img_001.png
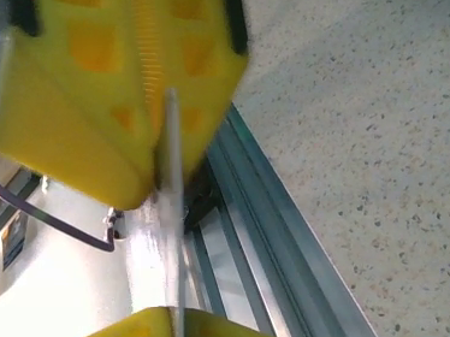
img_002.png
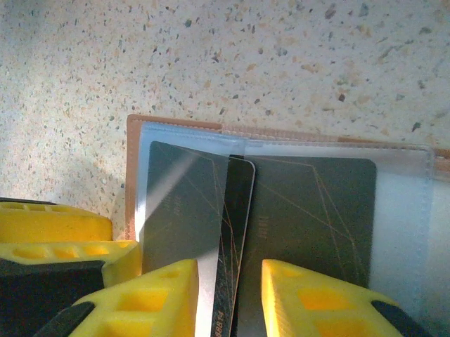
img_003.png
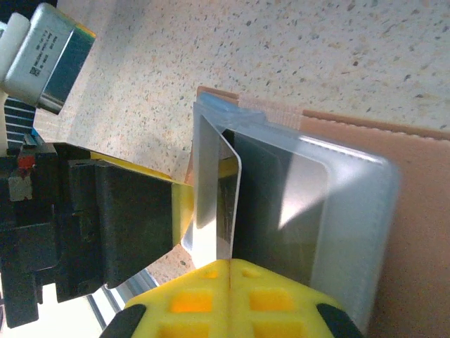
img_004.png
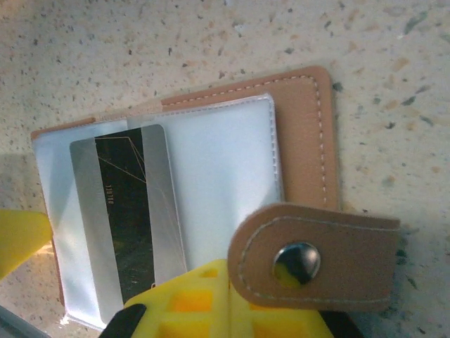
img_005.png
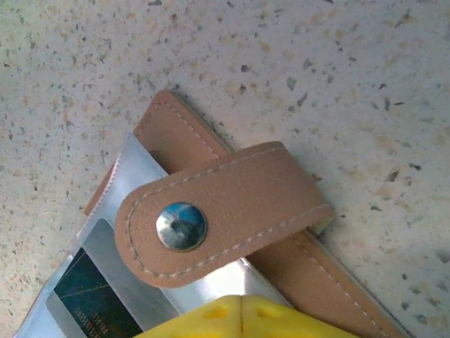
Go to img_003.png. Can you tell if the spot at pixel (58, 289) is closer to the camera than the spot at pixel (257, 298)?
no

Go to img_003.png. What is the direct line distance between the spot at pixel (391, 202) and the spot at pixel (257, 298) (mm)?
56 mm

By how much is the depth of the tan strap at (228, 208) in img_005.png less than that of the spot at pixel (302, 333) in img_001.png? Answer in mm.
201 mm

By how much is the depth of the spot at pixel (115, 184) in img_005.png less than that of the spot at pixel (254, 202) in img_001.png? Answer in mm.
248 mm

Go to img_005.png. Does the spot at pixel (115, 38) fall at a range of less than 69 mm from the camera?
no

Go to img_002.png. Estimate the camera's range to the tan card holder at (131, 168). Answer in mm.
149 mm

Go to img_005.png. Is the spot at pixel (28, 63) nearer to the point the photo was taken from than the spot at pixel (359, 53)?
no

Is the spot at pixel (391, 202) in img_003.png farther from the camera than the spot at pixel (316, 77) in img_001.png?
no

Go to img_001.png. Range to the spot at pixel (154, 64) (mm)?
96 mm

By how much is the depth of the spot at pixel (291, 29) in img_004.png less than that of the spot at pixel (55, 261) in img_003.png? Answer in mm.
32 mm

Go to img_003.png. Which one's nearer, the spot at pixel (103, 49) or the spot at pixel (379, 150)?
the spot at pixel (379, 150)

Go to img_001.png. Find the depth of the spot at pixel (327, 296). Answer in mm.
273 mm

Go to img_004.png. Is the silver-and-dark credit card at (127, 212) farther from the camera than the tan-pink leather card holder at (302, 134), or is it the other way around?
the silver-and-dark credit card

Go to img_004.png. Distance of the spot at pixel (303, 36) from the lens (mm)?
78 mm

